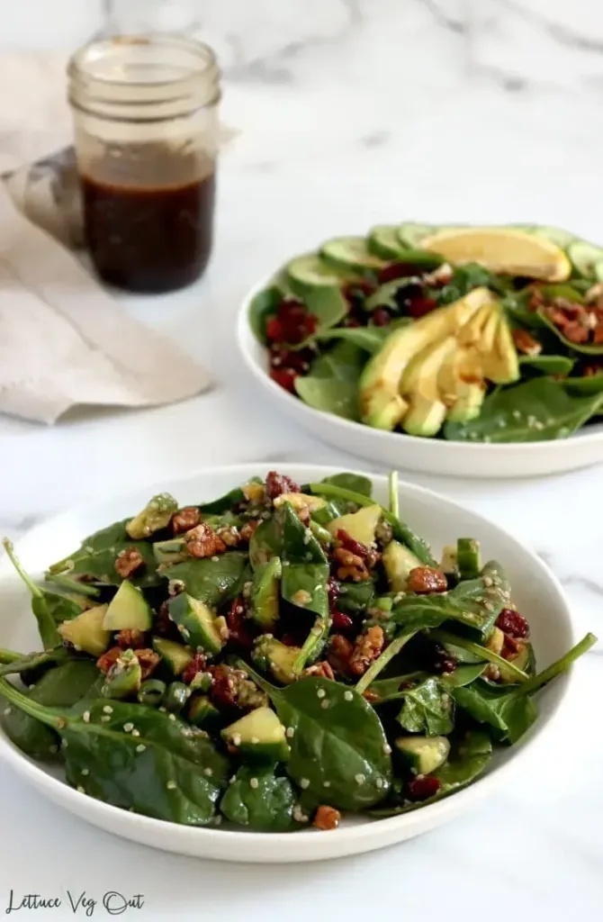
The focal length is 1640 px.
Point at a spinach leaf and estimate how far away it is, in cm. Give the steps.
Position in the image: (332, 742)
Endpoints: (243, 663), (374, 803)
Apparent size = √((374 − 243)² + (803 − 663)²) = 192 px
Physical size ≈ 6.6 cm
Distance = focal length × physical size / apparent size = 1640 × 6.6 / 192 = 56.4 cm
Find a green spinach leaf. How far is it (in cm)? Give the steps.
Position in the image: (260, 800)
Endpoints: (227, 789), (292, 811)
Apparent size = √((292 − 227)² + (811 − 789)²) = 69 px
Physical size ≈ 2.3 cm
Distance = focal length × physical size / apparent size = 1640 × 2.3 / 69 = 54.7 cm
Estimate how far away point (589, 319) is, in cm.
79.0
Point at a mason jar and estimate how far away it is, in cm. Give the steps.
Position in the image: (147, 157)
Endpoints: (141, 37), (152, 292)
Apparent size = √((152 − 141)² + (292 − 37)²) = 255 px
Physical size ≈ 13.4 cm
Distance = focal length × physical size / apparent size = 1640 × 13.4 / 255 = 86.2 cm
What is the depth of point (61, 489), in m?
0.738
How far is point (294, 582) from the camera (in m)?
0.589
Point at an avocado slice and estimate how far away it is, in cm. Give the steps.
Position in the image: (401, 354)
Endpoints: (361, 415), (477, 288)
Apparent size = √((477 − 361)² + (415 − 288)²) = 172 px
Physical size ≈ 8.1 cm
Distance = focal length × physical size / apparent size = 1640 × 8.1 / 172 = 77.2 cm
